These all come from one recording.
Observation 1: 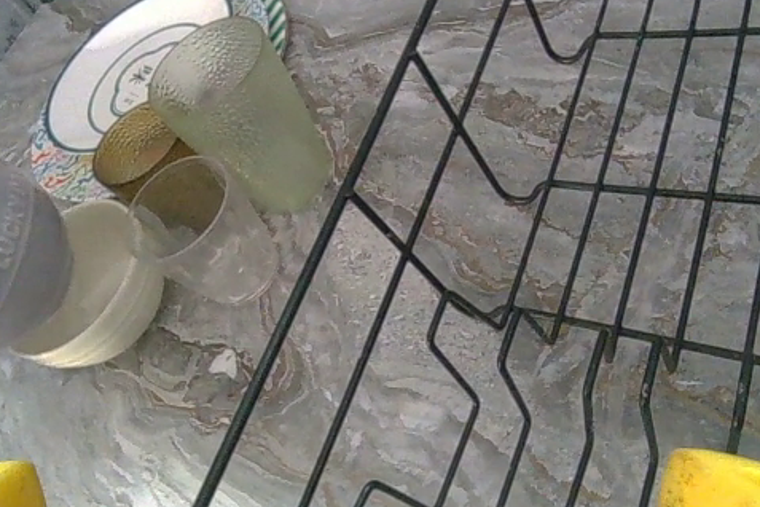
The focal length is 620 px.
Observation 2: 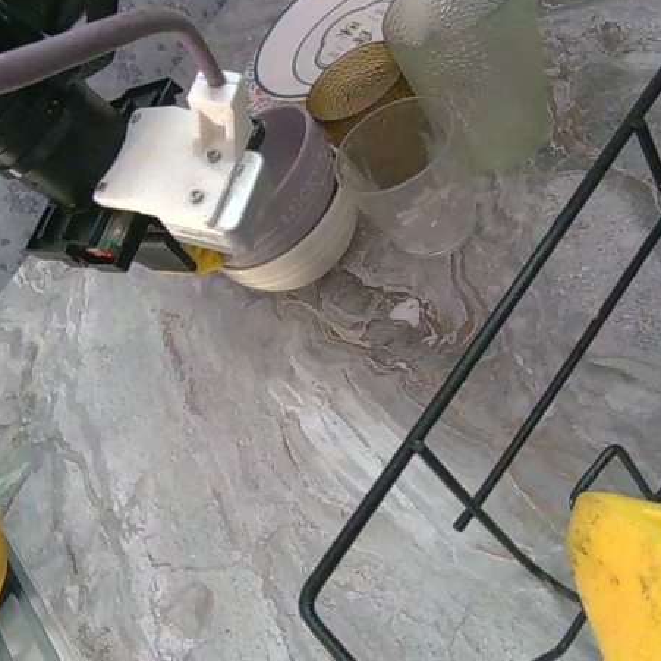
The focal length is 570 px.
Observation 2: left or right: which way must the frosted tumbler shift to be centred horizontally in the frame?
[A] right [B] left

[B]

